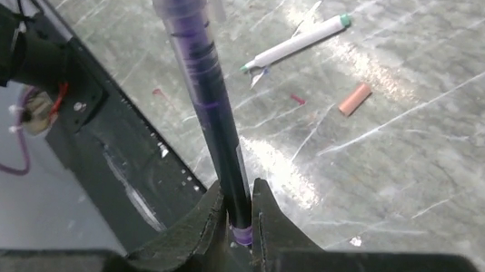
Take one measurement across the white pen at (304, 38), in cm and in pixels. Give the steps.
Actual span ≈ 11.3 cm
Edge pixels: (241, 69), (349, 17)
Span in pixels = √((349 - 241)² + (69 - 17)²) = 120 px
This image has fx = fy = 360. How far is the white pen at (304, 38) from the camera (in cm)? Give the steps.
Depth = focal length · actual span / span in pixels = 360 · 11.3 / 120 = 33.9 cm
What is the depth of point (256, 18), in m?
0.366
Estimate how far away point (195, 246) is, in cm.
7.9
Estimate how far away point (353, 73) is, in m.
0.318
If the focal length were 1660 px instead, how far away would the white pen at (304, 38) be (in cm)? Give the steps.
Depth = focal length · actual span / span in pixels = 1660 · 11.3 / 120 = 156.3 cm
